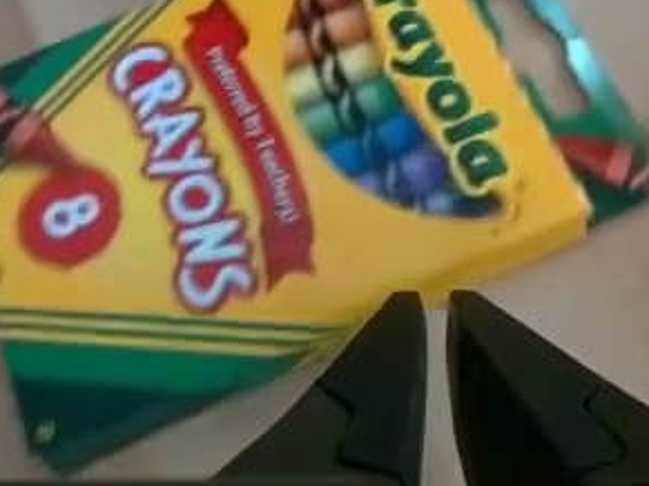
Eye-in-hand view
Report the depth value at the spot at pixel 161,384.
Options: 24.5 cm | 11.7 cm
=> 11.7 cm
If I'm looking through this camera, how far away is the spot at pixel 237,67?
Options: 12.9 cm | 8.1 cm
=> 12.9 cm
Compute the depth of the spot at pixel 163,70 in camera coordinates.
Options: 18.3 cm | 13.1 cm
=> 13.1 cm
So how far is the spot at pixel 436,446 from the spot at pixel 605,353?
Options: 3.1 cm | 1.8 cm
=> 3.1 cm
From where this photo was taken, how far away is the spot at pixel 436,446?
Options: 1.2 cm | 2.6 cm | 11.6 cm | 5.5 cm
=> 11.6 cm
